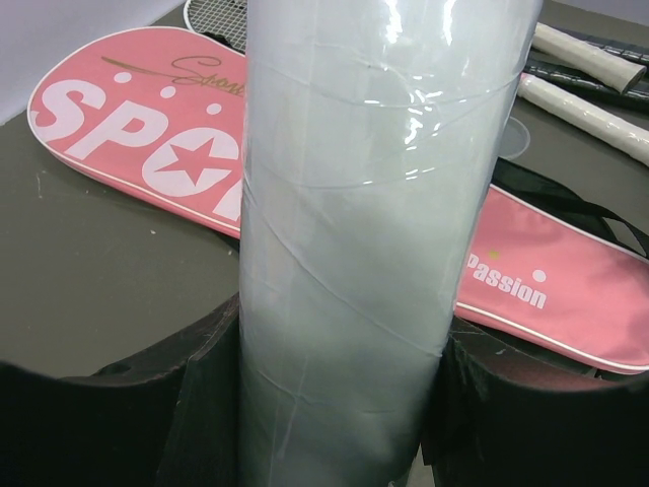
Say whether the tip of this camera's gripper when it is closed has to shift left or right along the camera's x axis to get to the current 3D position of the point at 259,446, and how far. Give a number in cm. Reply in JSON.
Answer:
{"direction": "left", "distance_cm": 1.9}

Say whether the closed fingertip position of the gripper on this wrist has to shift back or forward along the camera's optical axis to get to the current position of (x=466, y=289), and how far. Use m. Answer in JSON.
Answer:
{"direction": "forward", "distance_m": 0.166}

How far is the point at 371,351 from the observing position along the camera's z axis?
86 millimetres

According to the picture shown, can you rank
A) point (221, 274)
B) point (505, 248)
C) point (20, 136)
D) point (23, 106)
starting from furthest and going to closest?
point (23, 106) > point (20, 136) > point (221, 274) > point (505, 248)

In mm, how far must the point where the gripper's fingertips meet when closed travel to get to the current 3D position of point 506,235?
242

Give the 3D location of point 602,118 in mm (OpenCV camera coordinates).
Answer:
(283, -130, 405)

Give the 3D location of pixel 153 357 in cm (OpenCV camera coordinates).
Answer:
(-3.7, 2.4, 8.2)

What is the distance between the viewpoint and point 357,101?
0.070m

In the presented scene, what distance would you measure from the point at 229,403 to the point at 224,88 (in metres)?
0.444

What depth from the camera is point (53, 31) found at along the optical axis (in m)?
0.539

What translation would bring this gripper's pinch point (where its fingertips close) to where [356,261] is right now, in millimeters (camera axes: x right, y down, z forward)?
(4, -16, -71)

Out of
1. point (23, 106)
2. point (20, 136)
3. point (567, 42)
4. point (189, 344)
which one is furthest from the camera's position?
point (23, 106)

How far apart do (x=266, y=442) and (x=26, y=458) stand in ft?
0.222

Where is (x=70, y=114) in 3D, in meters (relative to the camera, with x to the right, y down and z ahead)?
(-0.300, -0.150, 0.453)

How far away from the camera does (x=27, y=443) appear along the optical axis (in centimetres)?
4.1

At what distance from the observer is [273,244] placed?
3.32 inches

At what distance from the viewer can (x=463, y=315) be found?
309 millimetres

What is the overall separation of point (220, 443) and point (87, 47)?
1.957 feet

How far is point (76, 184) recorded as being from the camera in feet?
1.457

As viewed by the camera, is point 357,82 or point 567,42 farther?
point 567,42

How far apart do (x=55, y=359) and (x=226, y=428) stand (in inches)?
12.91

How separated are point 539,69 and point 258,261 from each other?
0.489m

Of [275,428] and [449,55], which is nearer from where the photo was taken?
[449,55]

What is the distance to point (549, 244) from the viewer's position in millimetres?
329

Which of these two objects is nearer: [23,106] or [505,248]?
[505,248]

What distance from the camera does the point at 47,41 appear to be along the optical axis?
0.537 meters

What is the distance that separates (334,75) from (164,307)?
0.341 m
